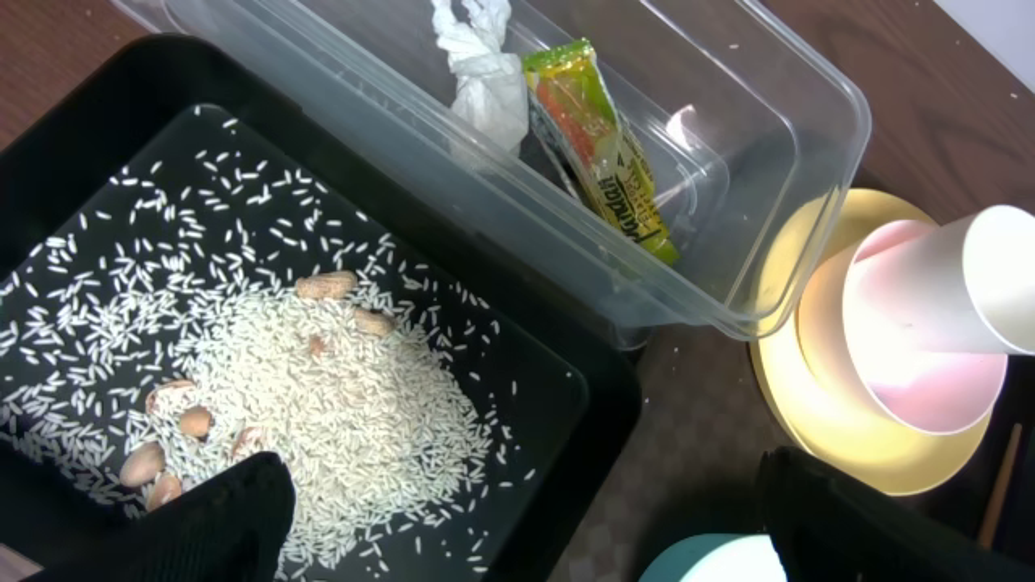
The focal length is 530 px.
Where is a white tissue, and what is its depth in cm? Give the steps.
Pixel: (490, 104)
Edge pixels: (458, 79), (520, 66)
Size in the image = √((520 - 458)² + (79 - 66)²) = 63 px
Actual size ≈ 3.2 cm
Depth = focal length × actual size / size in the image = 530 × 3.2 / 63 = 26.9 cm
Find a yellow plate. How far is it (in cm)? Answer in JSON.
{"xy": [899, 459], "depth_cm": 31.4}
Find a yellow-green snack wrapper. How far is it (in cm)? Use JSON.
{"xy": [591, 136], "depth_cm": 27.9}
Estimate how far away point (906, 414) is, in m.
0.290
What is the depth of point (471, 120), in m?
0.259
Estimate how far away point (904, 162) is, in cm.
37.1
